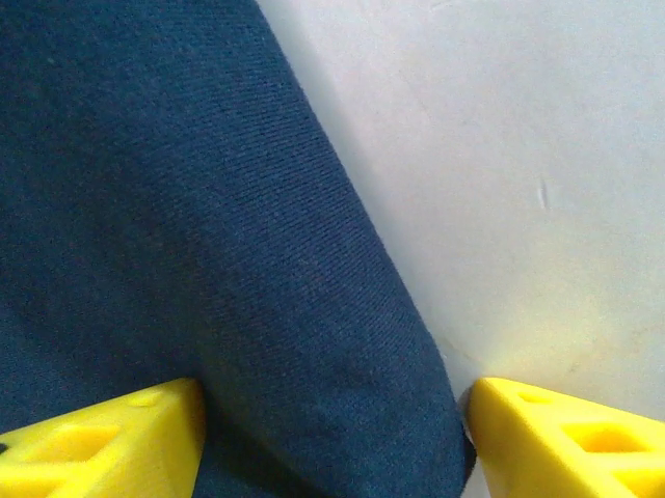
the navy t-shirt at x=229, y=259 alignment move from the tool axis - 0.020 metres to the left, 0.039 metres up
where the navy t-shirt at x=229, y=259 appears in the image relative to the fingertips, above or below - above
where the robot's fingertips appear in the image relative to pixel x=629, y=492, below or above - above
